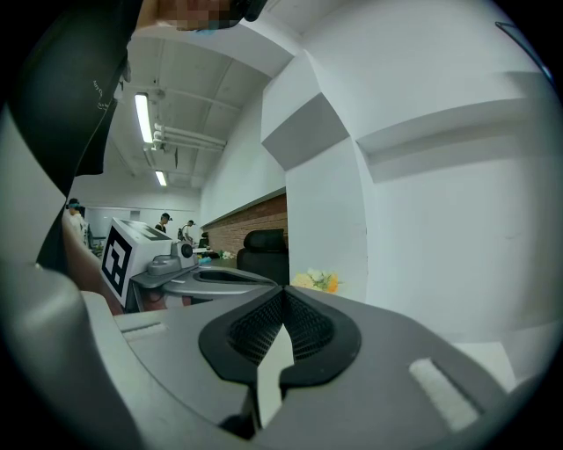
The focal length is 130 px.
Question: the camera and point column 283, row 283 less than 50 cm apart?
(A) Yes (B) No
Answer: (B) No

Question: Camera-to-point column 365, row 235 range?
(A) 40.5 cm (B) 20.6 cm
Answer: (A) 40.5 cm

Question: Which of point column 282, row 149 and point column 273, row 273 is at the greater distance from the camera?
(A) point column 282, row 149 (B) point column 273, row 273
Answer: (B) point column 273, row 273

